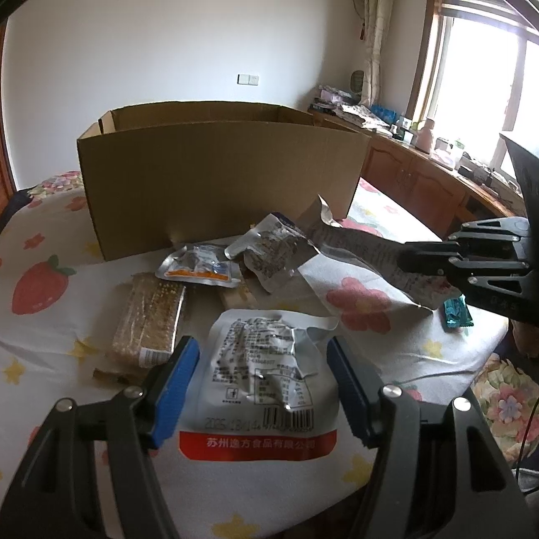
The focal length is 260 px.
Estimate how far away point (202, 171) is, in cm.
20.6
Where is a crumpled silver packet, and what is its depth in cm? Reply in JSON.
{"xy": [271, 253], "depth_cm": 23.1}
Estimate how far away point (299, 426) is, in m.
0.087
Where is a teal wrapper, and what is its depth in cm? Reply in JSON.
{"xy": [457, 311], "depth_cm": 21.4}
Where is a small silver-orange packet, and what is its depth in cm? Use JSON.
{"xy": [198, 270], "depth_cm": 20.1}
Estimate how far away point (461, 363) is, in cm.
18.1
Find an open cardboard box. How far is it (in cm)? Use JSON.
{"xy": [221, 178], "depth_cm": 22.0}
